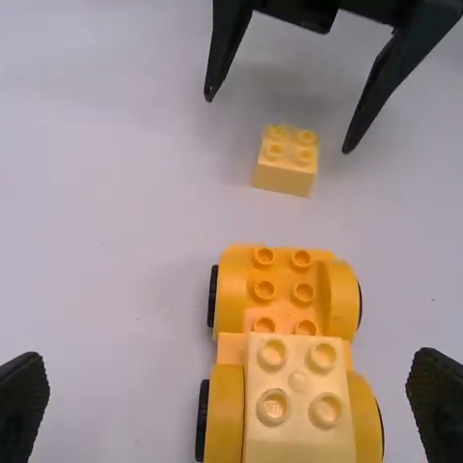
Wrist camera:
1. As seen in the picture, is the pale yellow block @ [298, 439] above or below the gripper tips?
below
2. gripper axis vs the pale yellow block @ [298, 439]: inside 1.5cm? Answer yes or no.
no
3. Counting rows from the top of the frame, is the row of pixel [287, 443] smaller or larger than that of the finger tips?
larger
